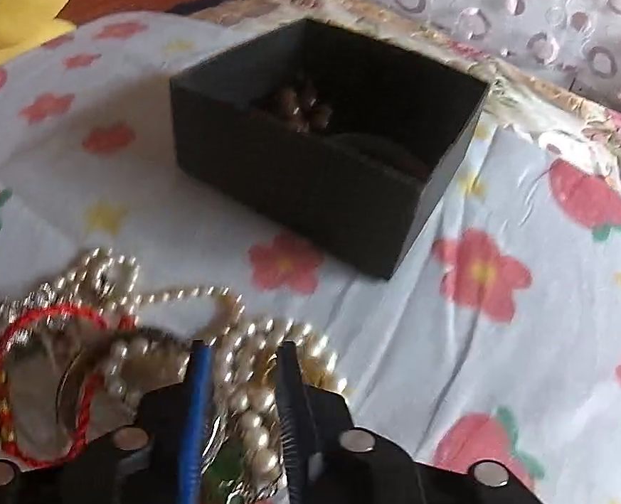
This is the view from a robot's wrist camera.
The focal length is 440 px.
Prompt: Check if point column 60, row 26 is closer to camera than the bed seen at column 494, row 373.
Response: Nope

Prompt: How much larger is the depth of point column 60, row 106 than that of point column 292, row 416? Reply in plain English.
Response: Close to 6.9 inches.

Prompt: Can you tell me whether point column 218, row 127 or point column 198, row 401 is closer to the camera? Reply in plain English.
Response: Looks like point column 198, row 401.

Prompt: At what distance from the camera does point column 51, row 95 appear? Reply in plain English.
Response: It's roughly 10.9 inches from the lens.

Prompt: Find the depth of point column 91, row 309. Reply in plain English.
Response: About 6.3 inches.

